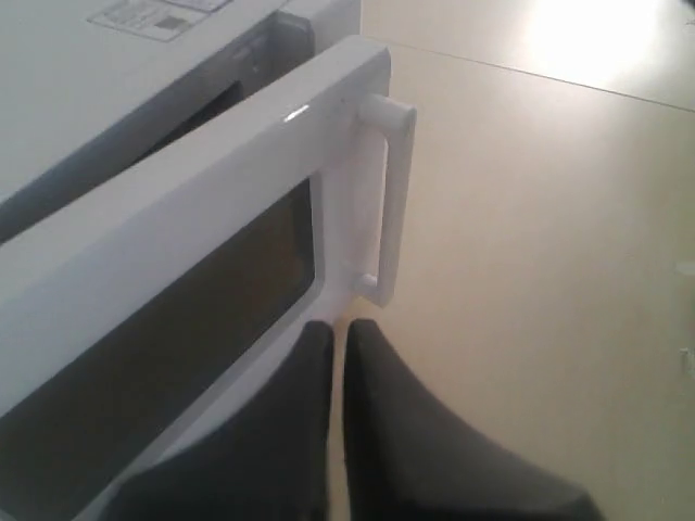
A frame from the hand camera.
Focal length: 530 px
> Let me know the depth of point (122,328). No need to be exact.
Close to 26 centimetres.
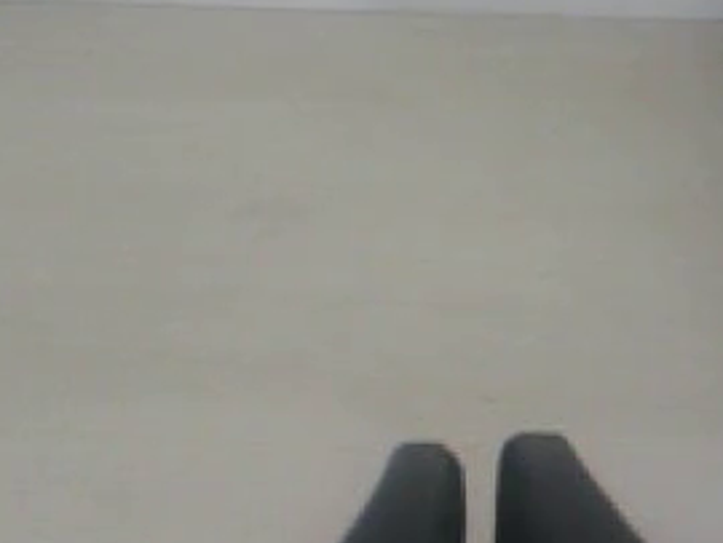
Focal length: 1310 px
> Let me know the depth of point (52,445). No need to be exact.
Close to 39 centimetres.
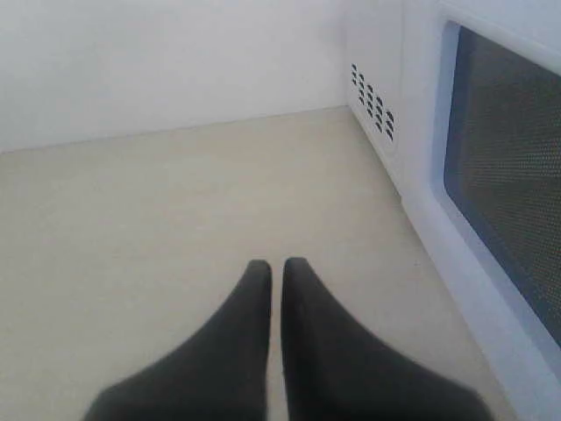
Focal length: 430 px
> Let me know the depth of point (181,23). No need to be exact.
Close to 55 centimetres.
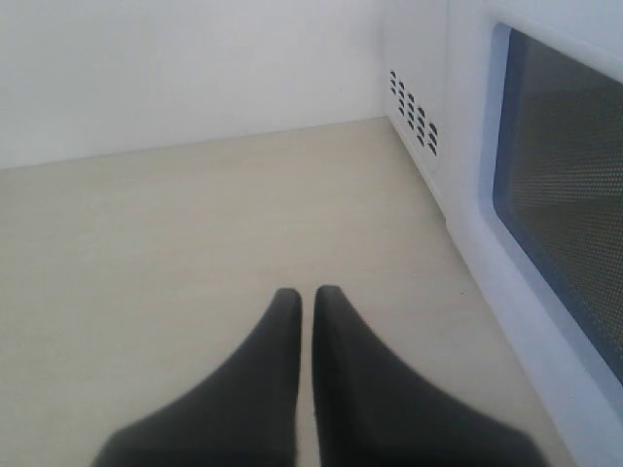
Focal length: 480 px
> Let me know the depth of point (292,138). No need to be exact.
Close to 62 centimetres.
